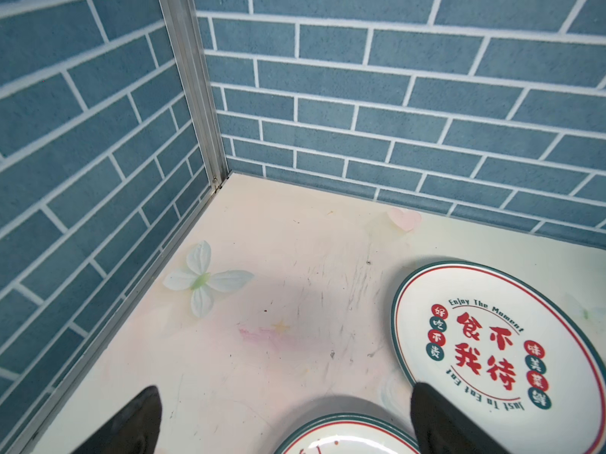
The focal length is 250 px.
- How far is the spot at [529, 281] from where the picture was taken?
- 14.0 in
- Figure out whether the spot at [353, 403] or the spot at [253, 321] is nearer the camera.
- the spot at [353, 403]
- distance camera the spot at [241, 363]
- 10.4 in
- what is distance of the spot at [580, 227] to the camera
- 16.3 in
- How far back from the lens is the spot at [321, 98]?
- 15.3 in
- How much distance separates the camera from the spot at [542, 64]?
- 12.1 in
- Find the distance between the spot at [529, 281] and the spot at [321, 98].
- 14.4 in
